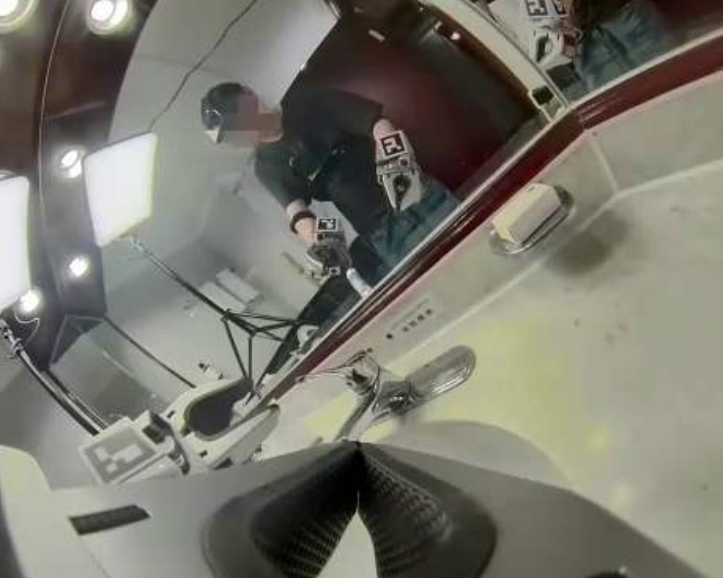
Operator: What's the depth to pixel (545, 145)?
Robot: Around 22.8 centimetres.
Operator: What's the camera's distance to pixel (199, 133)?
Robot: Around 130.1 centimetres.
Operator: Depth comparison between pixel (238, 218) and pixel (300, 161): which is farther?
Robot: Pixel (238, 218).
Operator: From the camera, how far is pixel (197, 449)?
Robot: Around 17.1 centimetres.
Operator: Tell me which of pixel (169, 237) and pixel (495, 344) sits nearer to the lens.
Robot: Pixel (495, 344).
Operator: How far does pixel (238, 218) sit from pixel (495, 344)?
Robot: Around 208.8 centimetres.
